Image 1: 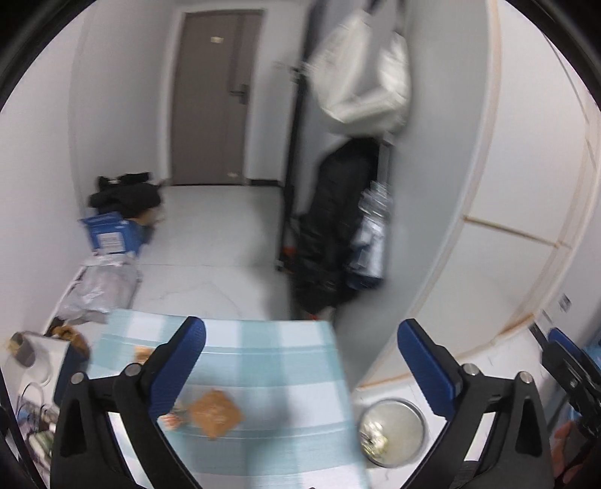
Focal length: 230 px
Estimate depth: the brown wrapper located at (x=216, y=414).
25.5 cm

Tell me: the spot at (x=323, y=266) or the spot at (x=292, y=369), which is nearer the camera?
The spot at (x=292, y=369)

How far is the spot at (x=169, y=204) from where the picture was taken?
176.1 cm

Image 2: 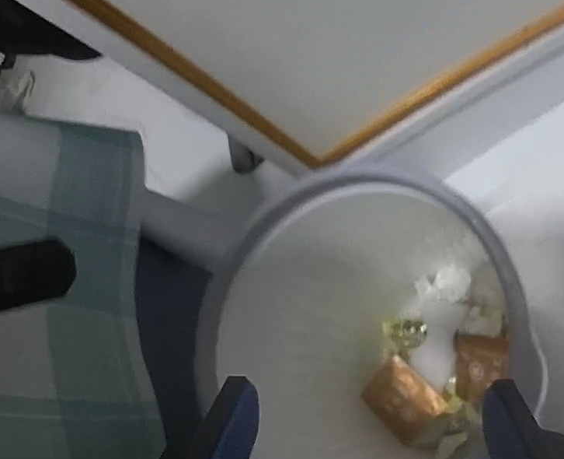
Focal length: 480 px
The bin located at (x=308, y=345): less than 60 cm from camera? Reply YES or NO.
YES

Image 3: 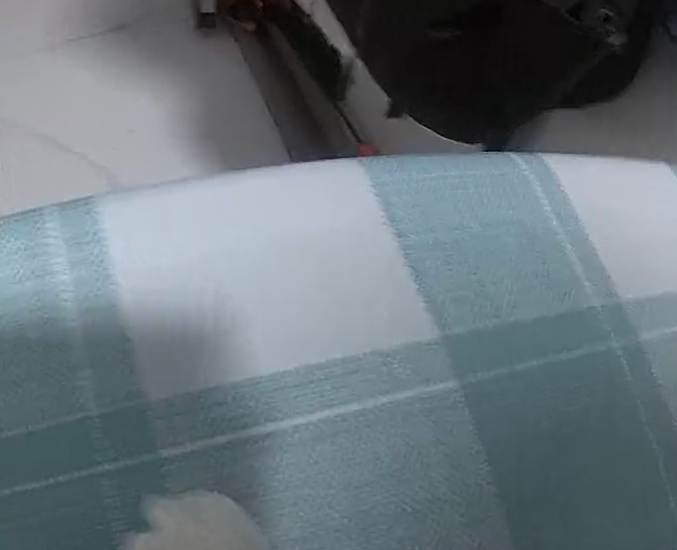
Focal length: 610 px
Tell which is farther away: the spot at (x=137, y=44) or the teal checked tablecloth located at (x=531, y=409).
The spot at (x=137, y=44)

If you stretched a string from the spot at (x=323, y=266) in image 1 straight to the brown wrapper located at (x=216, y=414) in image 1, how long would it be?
37.8 cm

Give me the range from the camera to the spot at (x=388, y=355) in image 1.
50.3 cm

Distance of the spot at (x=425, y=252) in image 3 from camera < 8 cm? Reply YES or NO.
NO

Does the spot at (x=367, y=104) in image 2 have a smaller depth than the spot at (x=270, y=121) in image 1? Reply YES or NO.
YES

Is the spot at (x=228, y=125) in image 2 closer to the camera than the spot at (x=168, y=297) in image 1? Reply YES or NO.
YES

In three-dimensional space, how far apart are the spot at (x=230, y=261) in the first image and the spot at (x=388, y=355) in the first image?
97.5 cm

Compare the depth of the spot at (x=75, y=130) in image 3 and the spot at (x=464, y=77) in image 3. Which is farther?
The spot at (x=75, y=130) in image 3

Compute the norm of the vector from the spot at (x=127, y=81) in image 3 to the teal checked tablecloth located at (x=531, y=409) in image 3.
79.5 cm

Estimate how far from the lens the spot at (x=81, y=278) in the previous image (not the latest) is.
33.7 cm

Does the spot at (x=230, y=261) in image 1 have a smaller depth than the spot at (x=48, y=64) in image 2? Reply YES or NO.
YES

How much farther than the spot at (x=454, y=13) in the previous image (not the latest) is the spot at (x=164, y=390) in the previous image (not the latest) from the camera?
6.3 cm

